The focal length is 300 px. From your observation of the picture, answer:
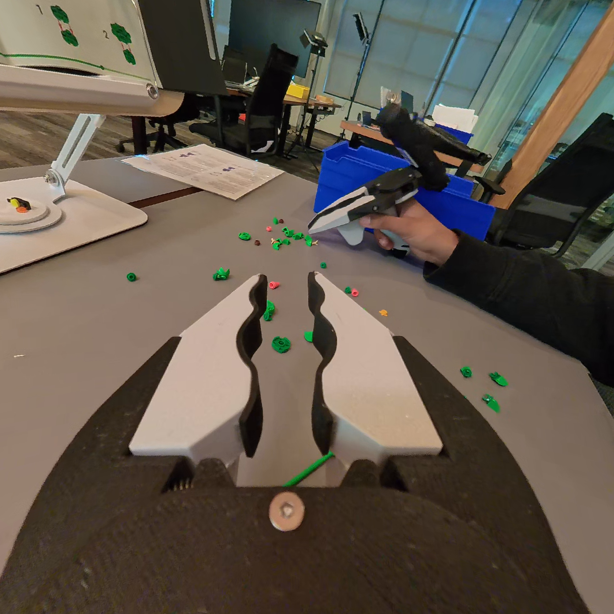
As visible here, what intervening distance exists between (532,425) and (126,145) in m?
3.47

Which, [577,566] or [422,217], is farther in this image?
[422,217]

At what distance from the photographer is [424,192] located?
0.47 meters

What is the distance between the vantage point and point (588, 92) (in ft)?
6.79

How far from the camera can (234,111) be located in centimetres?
251.2

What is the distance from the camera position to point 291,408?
0.21 metres

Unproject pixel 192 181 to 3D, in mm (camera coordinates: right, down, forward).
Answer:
(-201, -217, 505)

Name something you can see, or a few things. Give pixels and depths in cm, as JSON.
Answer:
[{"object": "open instruction booklet", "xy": [55, 27], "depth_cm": 20.2}, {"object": "blue bin", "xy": [351, 171], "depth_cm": 48.5}, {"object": "thin green rod", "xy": [307, 470], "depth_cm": 17.5}, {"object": "white stand", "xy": [15, 225], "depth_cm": 27.1}, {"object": "grey table", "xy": [55, 339], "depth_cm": 20.0}]

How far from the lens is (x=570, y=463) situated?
24.2cm

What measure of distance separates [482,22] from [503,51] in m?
0.58

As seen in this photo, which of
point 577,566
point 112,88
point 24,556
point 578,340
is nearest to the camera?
point 24,556

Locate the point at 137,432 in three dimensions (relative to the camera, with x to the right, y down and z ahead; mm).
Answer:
(-39, 28, 64)

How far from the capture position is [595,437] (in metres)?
0.27

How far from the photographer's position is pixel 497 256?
0.40m

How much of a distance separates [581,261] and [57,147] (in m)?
5.36

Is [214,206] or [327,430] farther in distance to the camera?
[214,206]

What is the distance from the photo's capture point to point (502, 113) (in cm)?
508.4

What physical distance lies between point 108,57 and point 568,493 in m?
0.49
